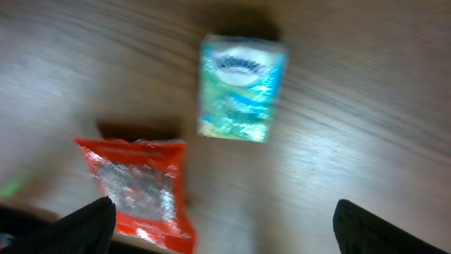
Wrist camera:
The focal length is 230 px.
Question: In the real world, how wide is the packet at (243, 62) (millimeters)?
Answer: 53 millimeters.

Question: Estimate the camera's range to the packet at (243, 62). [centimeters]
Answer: 14.6 centimeters.

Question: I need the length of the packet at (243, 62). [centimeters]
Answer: 7.5 centimeters.

